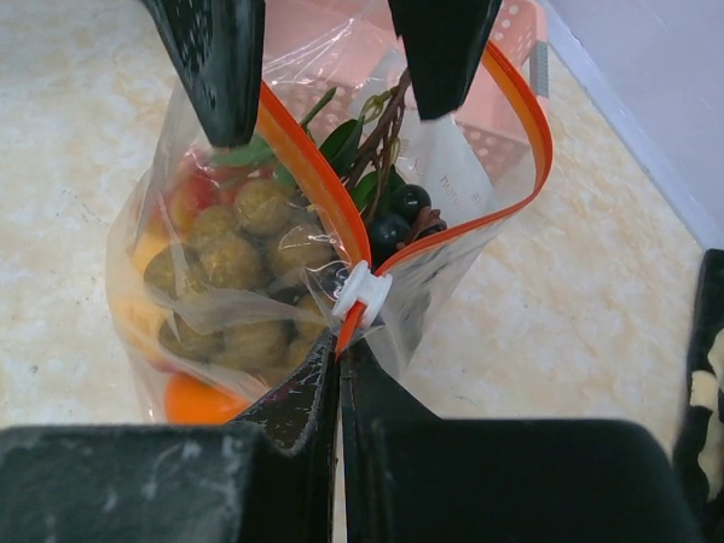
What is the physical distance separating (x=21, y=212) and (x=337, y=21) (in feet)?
1.224

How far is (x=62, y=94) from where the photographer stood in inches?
15.71

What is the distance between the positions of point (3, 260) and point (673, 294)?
0.581 meters

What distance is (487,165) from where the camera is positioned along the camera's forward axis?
427 millimetres

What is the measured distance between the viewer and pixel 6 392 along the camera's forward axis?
0.957 ft

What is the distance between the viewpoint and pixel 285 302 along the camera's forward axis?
0.168 m

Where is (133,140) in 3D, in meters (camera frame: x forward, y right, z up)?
(0.396, -0.194, 0.111)

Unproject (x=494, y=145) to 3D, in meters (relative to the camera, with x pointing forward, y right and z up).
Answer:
(0.402, 0.112, 0.106)

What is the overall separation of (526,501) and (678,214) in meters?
0.608

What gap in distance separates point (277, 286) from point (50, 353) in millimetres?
233

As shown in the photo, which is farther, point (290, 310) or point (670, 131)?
point (670, 131)

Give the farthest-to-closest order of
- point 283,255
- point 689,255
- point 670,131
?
1. point 670,131
2. point 689,255
3. point 283,255

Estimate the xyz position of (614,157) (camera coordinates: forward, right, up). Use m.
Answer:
(0.542, 0.289, 0.130)

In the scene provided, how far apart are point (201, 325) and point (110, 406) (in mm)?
164

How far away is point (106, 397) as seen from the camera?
0.305 meters

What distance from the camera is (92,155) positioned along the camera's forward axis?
0.381 meters

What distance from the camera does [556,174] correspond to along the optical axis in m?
0.505

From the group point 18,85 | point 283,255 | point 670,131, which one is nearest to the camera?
point 283,255

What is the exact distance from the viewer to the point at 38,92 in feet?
1.294

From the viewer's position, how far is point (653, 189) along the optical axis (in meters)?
0.534

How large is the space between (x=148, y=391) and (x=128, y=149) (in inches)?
8.09

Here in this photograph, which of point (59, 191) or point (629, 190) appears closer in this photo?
point (59, 191)

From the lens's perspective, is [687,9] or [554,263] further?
[687,9]
